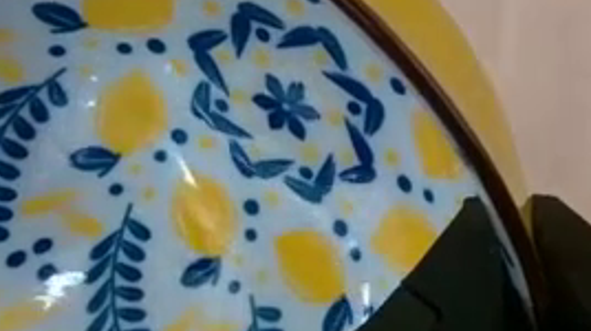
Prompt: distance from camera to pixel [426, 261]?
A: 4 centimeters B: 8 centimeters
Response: B

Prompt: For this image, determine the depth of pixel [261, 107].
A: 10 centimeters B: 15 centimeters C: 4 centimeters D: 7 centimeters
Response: B

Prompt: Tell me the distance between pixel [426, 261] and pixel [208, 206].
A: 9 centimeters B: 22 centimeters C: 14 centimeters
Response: A

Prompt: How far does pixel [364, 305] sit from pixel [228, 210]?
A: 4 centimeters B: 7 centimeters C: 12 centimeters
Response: A

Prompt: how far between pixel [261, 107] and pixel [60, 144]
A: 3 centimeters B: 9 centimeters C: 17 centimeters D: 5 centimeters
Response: D

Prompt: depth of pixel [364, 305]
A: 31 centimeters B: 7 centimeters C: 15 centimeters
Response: C

